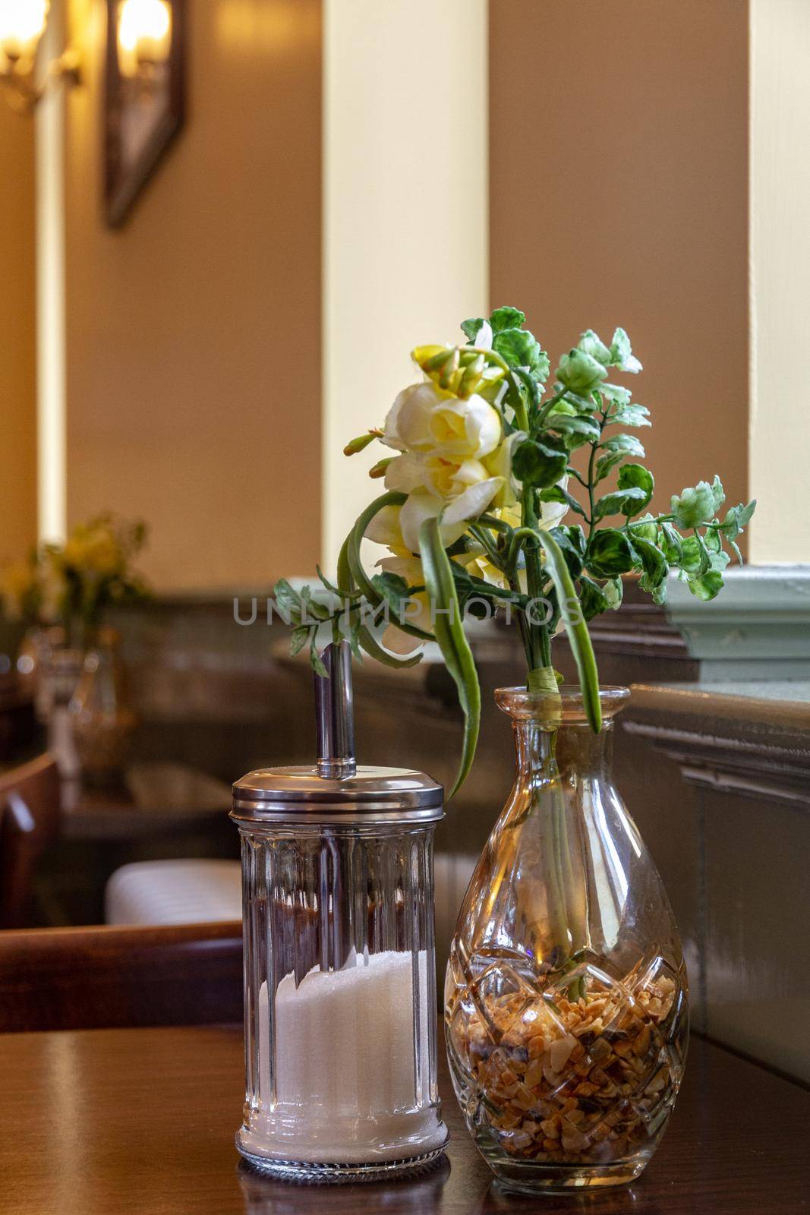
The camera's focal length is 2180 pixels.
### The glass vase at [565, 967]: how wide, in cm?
8.1 cm

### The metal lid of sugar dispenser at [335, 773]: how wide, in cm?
7.4 cm

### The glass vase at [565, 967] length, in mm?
174 mm

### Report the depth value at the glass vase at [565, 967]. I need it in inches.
29.6 in

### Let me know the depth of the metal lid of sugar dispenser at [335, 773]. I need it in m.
0.802 m

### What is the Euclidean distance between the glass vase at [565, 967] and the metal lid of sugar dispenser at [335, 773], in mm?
114 mm

